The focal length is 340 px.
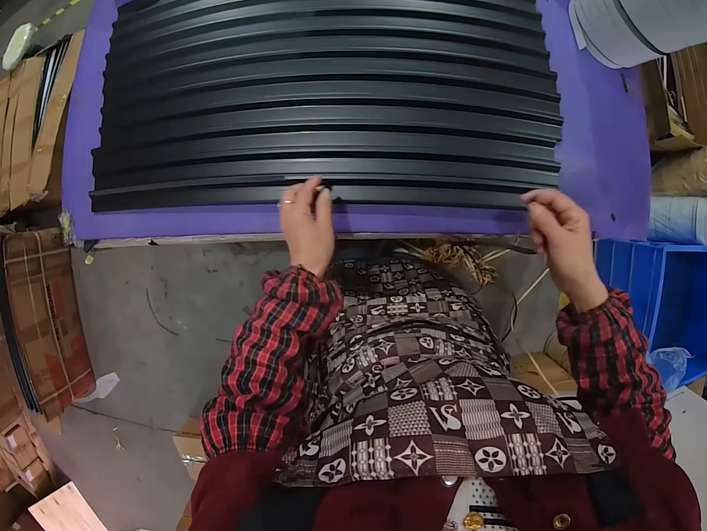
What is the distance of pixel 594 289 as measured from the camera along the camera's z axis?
0.895ft

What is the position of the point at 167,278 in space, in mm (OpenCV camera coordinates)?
(-788, 59, 1273)

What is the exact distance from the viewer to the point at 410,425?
20.2 centimetres

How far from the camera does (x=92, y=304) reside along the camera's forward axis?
130.7 centimetres

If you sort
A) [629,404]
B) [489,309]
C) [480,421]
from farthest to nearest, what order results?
[489,309], [629,404], [480,421]

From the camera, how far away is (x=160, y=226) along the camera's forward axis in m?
0.518

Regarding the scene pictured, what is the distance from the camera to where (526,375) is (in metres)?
1.096

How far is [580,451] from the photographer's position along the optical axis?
0.170m

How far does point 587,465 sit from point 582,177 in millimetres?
458

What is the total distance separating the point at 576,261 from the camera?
27.8 cm

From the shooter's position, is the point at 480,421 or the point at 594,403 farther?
the point at 594,403

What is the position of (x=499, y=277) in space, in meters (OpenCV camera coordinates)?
(0.567, 0.048, 1.225)

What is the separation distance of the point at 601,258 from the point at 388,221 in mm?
1163

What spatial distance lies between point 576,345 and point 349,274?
1.714 feet

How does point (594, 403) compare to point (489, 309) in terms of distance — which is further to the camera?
point (489, 309)

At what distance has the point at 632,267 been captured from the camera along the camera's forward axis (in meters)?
0.929

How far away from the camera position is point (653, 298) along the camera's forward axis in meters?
0.798

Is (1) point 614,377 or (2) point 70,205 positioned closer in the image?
(1) point 614,377

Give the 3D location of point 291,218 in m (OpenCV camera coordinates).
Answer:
(-0.073, -0.055, 0.388)

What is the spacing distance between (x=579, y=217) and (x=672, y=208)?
120.4cm

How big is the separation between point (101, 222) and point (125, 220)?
0.058 meters

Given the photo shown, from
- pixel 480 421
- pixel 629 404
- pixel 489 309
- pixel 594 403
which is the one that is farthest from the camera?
pixel 489 309

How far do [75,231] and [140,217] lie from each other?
176 millimetres
